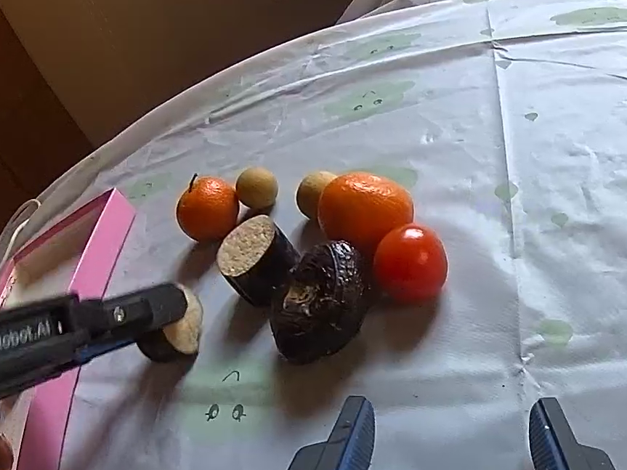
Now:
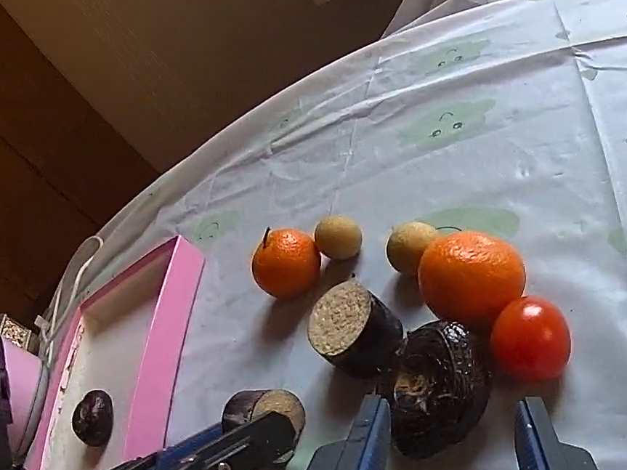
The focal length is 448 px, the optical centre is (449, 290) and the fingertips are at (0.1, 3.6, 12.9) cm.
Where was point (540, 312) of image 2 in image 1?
[419, 236]
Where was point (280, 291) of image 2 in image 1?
[200, 233]
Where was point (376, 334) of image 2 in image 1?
[277, 263]
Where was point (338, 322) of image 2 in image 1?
[244, 248]
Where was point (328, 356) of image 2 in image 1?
[231, 278]
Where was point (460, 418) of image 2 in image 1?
[338, 321]
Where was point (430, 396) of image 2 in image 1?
[313, 301]
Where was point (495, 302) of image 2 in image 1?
[380, 226]
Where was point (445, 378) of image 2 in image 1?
[327, 284]
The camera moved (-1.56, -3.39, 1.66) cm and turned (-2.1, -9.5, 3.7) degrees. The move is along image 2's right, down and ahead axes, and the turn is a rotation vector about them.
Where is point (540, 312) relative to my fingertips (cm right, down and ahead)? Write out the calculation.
In image 1: (419, 236)
Lens distortion: small
With the camera's turn undone = (419, 236) rotated by (2.1, 9.5, -3.7) degrees = (489, 219)
Shift in y = 219 - 312 = -93 px
Pixels from centre = 219 - 290 = -71 px
Depth = (focal length * move down - pixels from centre * move ahead) / shift = (448 * (-3.39) - (-71) * 1.66) / (-93) = (-1518.72 - (-117.86)) / (-93) = -1400.86 / (-93) = 15.1 cm
Right of the camera = (x - centre x) * depth / focal length = (540 - 449) * 15.1 / 448 = 3.1 cm
Down from the camera = (y - centre y) * depth / focal length = (312 - 290) * 15.1 / 448 = 0.7 cm
From the fingertips = (right, down, depth) - fingertips = (3.1, 0.7, 15.1) - (0.1, 3.6, 12.9) = (3.0, -2.9, 2.2) cm
Between the fingers? no
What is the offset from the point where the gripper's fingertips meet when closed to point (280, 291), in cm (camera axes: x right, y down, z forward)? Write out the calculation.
In image 1: (200, 233)
Lens distortion: too large to triangulate
Estimated depth ~ 22.6 cm
Right of the camera ~ -9.0 cm
Down from the camera ~ 0.1 cm
From the fingertips = (right, down, depth) - fingertips = (-9.0, 0.1, 22.6) - (0.1, 3.6, 12.9) = (-9.1, -3.5, 9.7) cm
Between the fingers? no
